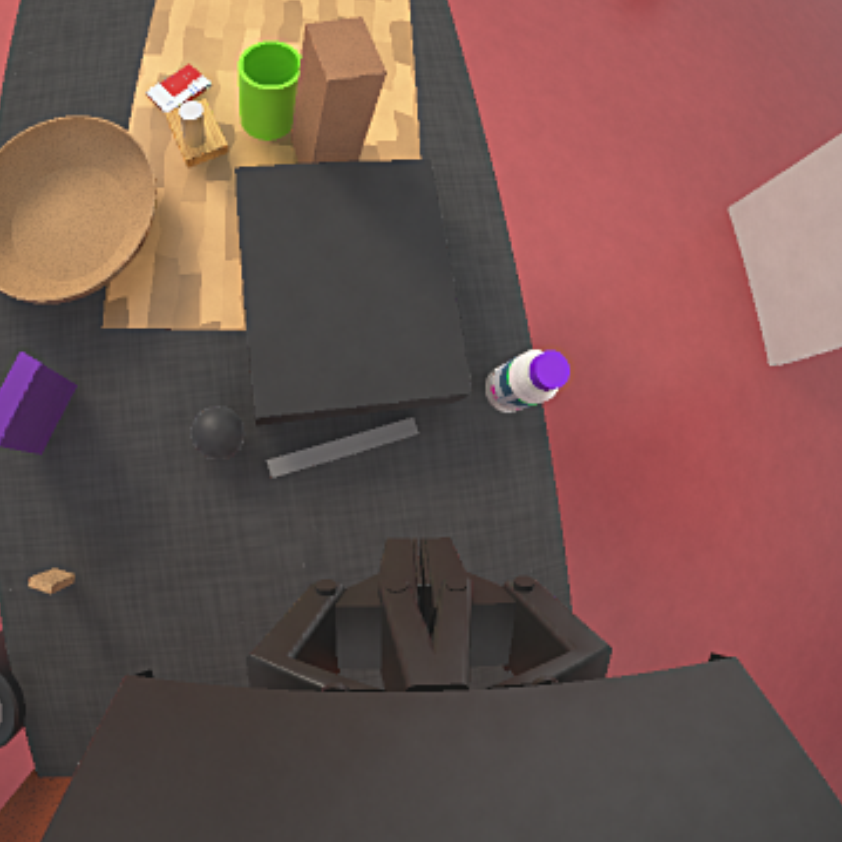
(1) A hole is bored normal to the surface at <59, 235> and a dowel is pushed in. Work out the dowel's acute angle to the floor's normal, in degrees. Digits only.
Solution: 0
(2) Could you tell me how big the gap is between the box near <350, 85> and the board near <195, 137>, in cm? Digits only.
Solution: 6.1
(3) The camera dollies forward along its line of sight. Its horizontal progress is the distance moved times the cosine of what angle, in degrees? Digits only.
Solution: 74
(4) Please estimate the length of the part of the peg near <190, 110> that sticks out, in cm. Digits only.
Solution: 4.7
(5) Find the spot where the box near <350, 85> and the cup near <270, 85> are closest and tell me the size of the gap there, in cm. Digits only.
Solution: 0.6
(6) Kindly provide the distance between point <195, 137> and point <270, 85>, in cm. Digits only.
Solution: 9.6
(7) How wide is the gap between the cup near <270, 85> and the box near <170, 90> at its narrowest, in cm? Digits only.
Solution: 4.2
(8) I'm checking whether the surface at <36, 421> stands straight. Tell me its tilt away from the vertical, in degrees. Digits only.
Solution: 0
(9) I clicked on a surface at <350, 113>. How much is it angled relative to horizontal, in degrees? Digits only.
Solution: 90
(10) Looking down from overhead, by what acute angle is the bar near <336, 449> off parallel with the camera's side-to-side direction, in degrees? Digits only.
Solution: 18
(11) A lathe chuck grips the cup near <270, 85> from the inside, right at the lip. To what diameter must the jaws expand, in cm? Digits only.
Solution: 4.9
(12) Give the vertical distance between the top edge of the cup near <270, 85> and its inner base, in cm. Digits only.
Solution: 8.1
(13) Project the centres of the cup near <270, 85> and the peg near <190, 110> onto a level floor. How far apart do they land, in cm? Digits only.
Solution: 7.6
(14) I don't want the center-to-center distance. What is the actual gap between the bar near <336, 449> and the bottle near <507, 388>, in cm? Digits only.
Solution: 7.3
